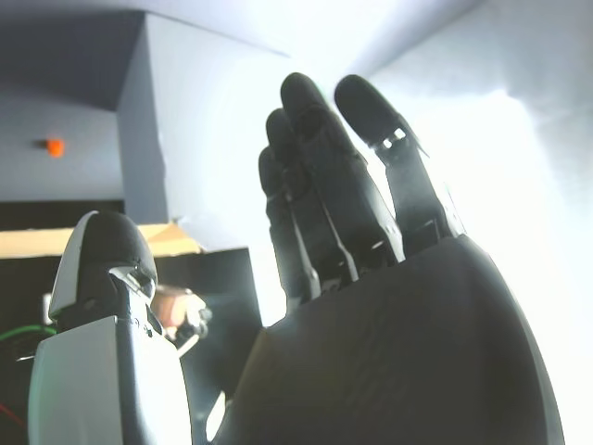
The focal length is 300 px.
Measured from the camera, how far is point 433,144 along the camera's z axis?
32.9 centimetres

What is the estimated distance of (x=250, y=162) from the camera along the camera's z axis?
0.908 ft
